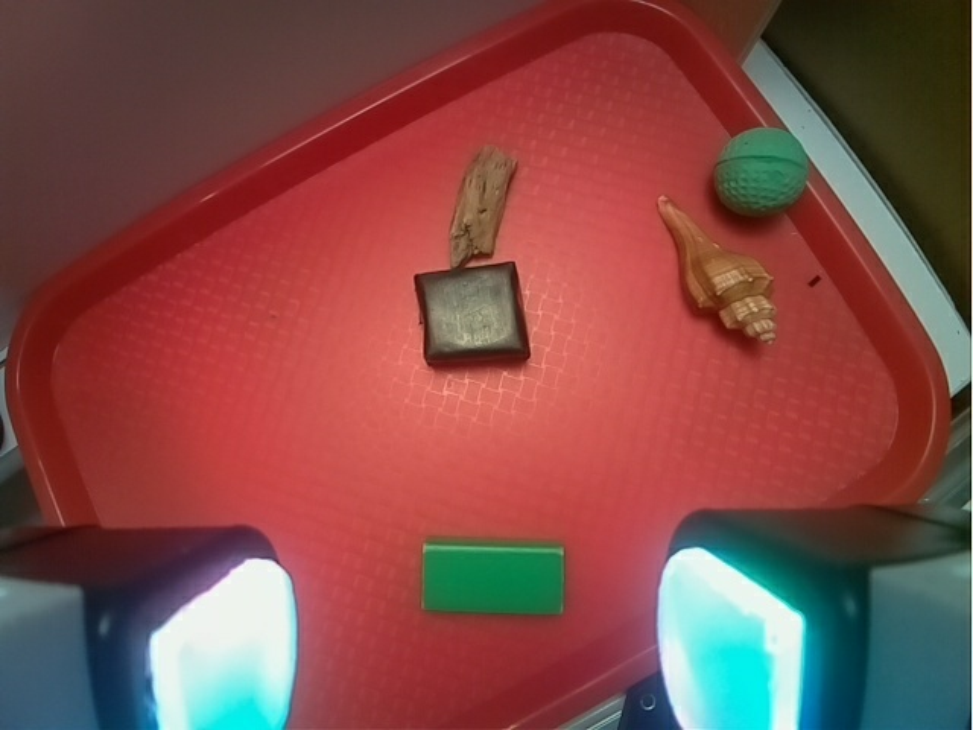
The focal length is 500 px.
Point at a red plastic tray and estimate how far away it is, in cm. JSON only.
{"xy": [221, 368], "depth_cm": 25.2}
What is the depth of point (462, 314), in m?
0.230
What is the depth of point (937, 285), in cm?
23.9
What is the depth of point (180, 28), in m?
0.187
